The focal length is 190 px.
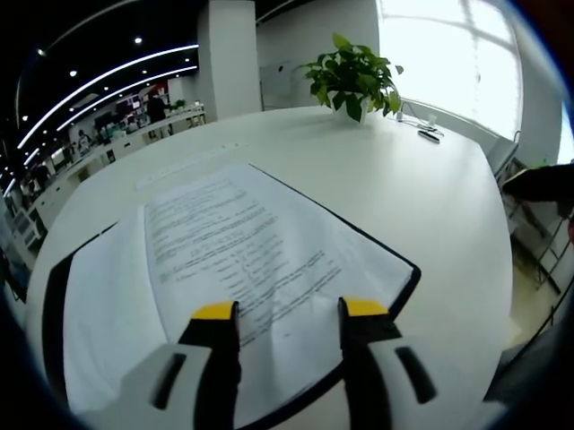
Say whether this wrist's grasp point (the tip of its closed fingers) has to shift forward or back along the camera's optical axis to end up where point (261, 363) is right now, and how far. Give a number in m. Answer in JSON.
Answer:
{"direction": "back", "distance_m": 0.031}

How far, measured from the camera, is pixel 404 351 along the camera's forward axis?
0.045 m

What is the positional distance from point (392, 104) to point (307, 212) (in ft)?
2.276

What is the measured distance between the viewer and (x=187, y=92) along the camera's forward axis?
4.839 metres

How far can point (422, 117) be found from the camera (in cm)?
145.7

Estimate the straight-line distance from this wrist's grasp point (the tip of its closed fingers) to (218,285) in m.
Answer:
0.060

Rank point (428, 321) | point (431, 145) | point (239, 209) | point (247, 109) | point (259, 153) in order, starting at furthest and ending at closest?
point (247, 109) → point (431, 145) → point (259, 153) → point (239, 209) → point (428, 321)

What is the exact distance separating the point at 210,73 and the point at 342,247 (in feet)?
9.292

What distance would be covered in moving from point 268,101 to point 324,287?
3.681 meters

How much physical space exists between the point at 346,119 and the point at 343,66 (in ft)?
0.695

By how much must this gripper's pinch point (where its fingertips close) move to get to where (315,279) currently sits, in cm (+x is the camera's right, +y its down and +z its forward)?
(1.6, -1.1, 1.6)

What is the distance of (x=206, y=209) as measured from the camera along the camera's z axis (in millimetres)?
211

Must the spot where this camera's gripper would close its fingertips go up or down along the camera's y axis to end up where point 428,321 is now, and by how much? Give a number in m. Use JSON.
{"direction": "down", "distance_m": 0.025}

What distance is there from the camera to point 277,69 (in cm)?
253.0

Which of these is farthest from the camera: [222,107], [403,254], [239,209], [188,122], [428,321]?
[188,122]

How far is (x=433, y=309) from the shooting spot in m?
0.106

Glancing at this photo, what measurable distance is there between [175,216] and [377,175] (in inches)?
12.03

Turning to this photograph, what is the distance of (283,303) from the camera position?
118 millimetres

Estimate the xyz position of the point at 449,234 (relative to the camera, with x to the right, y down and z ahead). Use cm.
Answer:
(19.8, 2.4, 16.9)

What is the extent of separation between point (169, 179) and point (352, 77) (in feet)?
2.048

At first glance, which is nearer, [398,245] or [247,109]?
[398,245]

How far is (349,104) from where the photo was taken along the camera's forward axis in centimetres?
53.0

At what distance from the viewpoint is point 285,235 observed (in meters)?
0.171

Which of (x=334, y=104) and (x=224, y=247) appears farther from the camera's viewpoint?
(x=334, y=104)

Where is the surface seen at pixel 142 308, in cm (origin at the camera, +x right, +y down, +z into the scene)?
(-12.3, 7.8, 10.7)

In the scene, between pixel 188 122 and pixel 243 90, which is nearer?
pixel 243 90

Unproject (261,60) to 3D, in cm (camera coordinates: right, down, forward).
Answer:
(-53.1, -298.8, 270.9)
